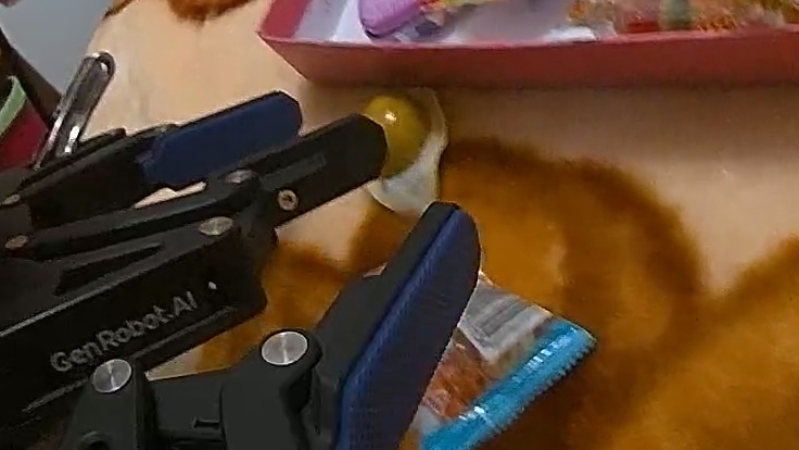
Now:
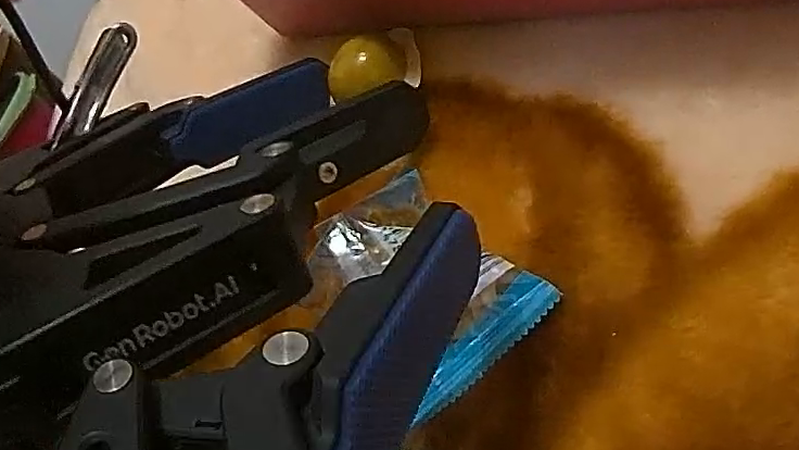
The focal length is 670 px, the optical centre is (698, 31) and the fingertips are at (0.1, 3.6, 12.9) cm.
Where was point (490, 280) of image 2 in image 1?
[530, 327]
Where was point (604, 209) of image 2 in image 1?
[628, 265]
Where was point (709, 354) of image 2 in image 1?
[722, 392]
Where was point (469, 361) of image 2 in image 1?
[512, 397]
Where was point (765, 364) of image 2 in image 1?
[770, 401]
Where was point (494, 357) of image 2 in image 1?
[535, 394]
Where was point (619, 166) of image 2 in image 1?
[642, 228]
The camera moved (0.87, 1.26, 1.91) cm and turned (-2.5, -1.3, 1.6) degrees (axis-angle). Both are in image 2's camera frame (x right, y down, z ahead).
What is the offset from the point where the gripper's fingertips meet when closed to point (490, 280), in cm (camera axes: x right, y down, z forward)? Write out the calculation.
Match in image 1: (530, 327)
Lens distortion: large, but it has little effect on this depth
Corrected for the turn = (530, 327) rotated by (2.5, 1.3, -1.6) degrees = (557, 295)
Shift in x = 557 - 490 = 67 px
Pixels from centre = 557 - 698 = -141 px
Depth = (focal length · move right - pixels from centre · move ahead) / shift = (670 · 0.87 - (-141) · 1.91) / 67 = (582.9 - (-269.31)) / 67 = 852.21 / 67 = 12.7 cm
Right of the camera ≈ -4.3 cm
Down from the camera ≈ 5.1 cm
Offset = (right, down, depth) - fingertips = (-4.3, 5.1, 12.7) - (0.1, 3.6, 12.9) = (-4.4, 1.5, -0.2) cm
Would the fingertips close on that exact spot? maybe
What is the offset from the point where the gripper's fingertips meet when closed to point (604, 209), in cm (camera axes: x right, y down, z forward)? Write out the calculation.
Match in image 1: (628, 265)
Lens distortion: small
Corrected for the turn = (628, 265) rotated by (2.5, 1.3, -1.6) degrees = (650, 234)
Shift in x = 650 - 604 = 46 px
Pixels from centre = 650 - 698 = -48 px
Depth = (focal length · move right - pixels from centre · move ahead) / shift = (670 · 0.87 - (-48) · 1.91) / 46 = (582.9 - (-91.68)) / 46 = 674.58 / 46 = 14.7 cm
Right of the camera = (x - centre x) · depth / focal length = (604 - 698) · 14.7 / 670 = -2.1 cm
Down from the camera = (y - centre y) · depth / focal length = (209 - 31) · 14.7 / 670 = 3.9 cm
Offset = (right, down, depth) - fingertips = (-2.1, 3.9, 14.7) - (0.1, 3.6, 12.9) = (-2.2, 0.3, 1.8) cm
Would the fingertips close on that exact spot? no
